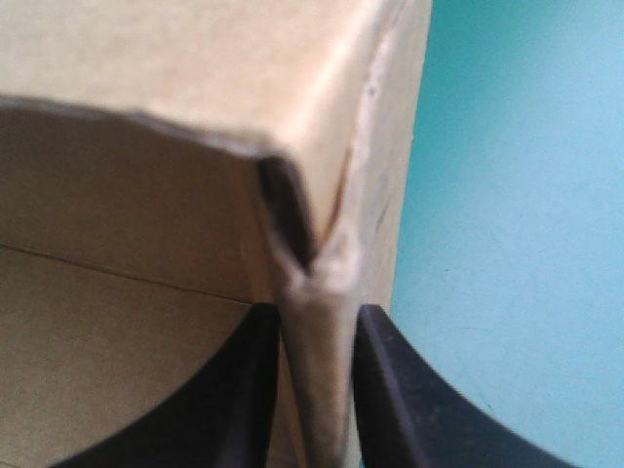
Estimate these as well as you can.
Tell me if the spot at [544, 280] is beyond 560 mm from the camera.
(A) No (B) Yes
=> (A)
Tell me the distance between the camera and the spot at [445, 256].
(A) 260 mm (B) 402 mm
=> (A)
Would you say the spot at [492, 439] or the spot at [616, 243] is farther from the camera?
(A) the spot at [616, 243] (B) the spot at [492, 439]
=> (A)
